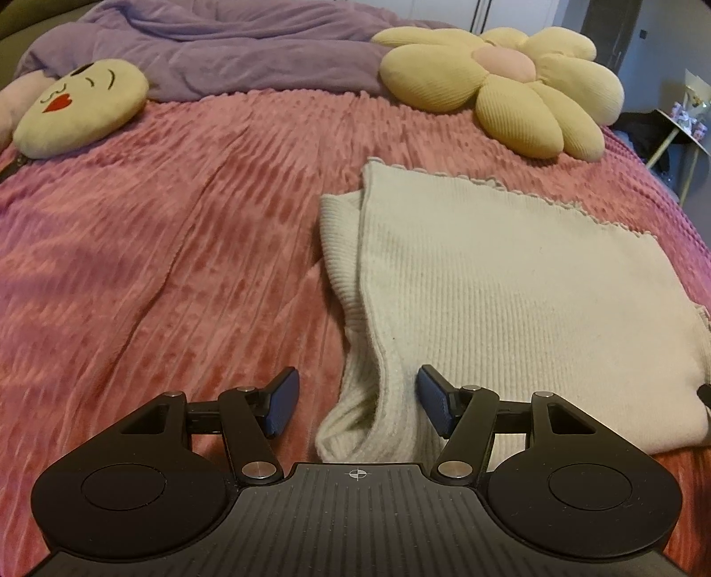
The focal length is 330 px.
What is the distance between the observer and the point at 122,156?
303mm

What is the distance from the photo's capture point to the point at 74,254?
0.193 metres

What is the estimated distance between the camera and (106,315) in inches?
6.78

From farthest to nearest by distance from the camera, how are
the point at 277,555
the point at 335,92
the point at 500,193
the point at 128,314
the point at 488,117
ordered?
the point at 335,92 → the point at 488,117 → the point at 500,193 → the point at 128,314 → the point at 277,555

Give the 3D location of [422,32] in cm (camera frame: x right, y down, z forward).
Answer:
(12.9, -51.4, 49.8)

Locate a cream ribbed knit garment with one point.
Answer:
(510, 284)

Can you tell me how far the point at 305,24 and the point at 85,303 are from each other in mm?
806

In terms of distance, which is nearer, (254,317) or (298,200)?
(254,317)

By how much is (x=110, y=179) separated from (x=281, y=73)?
1.109 ft

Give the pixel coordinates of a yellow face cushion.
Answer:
[75,111]

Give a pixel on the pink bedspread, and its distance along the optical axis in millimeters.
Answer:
[155, 244], 213 millimeters

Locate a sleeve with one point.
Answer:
[337, 248]

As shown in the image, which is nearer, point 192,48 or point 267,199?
point 267,199

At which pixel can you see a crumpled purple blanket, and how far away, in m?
[221, 48], 0.461 m

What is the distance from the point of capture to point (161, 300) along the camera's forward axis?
0.192 metres

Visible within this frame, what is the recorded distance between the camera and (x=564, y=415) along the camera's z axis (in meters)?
0.078

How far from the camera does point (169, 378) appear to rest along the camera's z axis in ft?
0.521

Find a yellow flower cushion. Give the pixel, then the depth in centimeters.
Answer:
(502,84), 43.7 centimeters

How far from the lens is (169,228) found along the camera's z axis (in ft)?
0.733

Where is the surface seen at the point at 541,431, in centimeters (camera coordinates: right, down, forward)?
(4.7, 3.5, 7.0)

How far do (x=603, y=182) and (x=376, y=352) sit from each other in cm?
52.4

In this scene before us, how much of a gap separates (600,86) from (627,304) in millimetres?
516

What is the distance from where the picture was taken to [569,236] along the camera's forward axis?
0.277m
